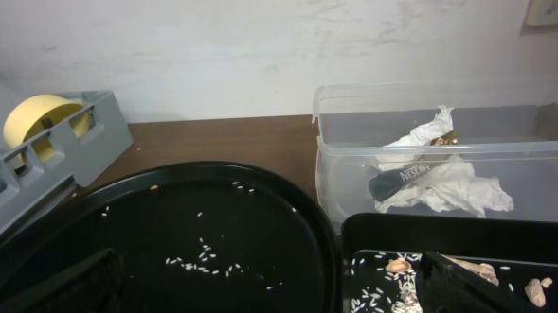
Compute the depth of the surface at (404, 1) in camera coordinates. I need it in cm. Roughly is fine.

About 50cm.

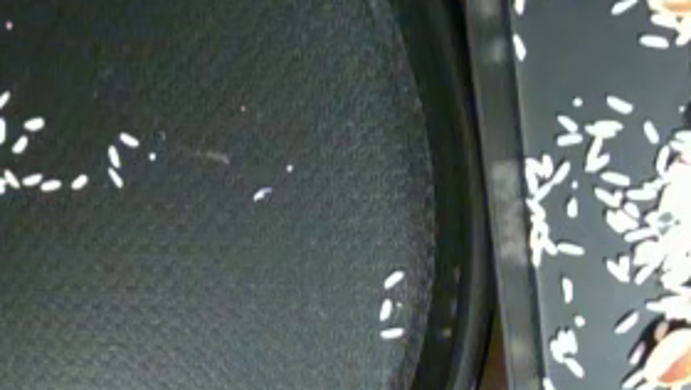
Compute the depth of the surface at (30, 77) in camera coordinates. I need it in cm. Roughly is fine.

About 23cm.

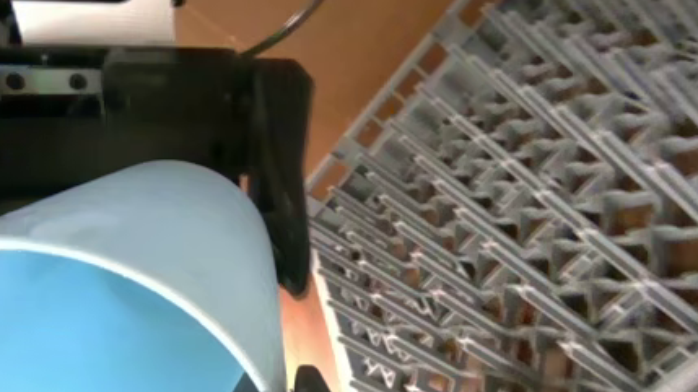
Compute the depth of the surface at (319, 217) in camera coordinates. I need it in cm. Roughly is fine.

About 68cm.

